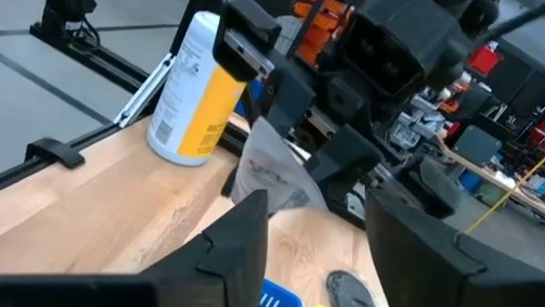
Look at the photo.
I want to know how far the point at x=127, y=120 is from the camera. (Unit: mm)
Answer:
558
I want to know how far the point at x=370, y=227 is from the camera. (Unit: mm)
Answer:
101
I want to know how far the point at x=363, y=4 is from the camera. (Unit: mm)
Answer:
169
